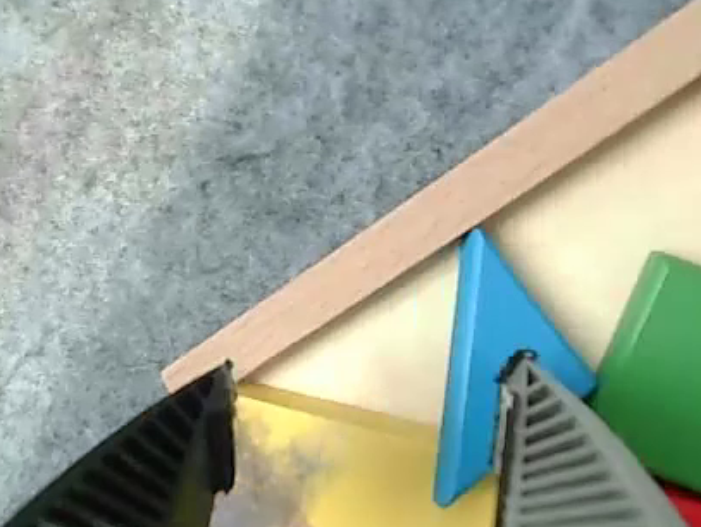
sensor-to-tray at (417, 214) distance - 13.7 cm
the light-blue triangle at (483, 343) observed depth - 13.6 cm
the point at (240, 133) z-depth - 14.7 cm
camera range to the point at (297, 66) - 14.3 cm
